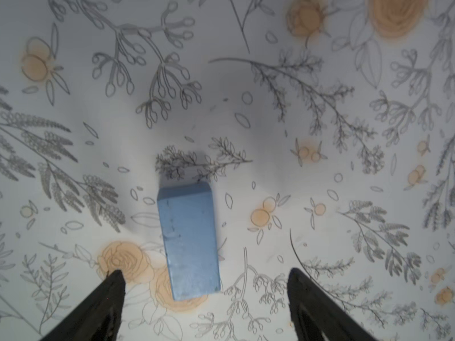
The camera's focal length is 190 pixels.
- How much further along its pointing direction must the tool tip go to reach the level of the light blue block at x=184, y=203?
a: 5.8 cm
b: 3.2 cm
c: 1.8 cm
- c: 1.8 cm
- The light blue block sideways from the fingers: how far (centimetres)?
- left by 1.0 cm
- The light blue block relative to the end effector axis, up/down, as seen from the wrist camera?
a: down by 3.0 cm
b: up by 3.0 cm
- b: up by 3.0 cm
